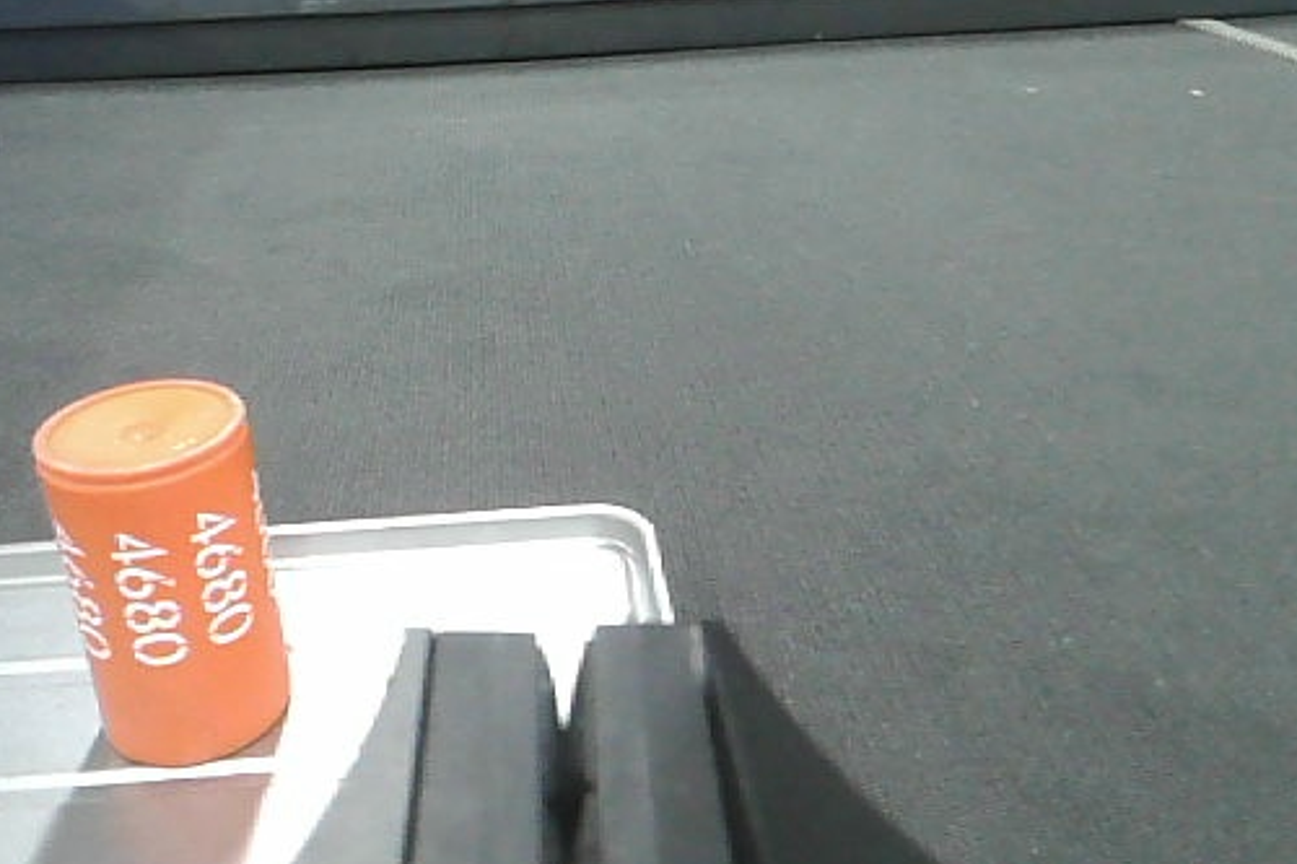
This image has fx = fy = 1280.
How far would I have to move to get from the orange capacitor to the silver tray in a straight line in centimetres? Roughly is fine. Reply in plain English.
The distance separating the orange capacitor and the silver tray is roughly 11 cm.
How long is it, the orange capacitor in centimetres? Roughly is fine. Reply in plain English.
Tip to tip, the orange capacitor measures about 9 cm.
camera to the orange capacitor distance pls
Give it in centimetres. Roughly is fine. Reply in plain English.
Seen from the camera, the orange capacitor lies at a depth of 28 cm.
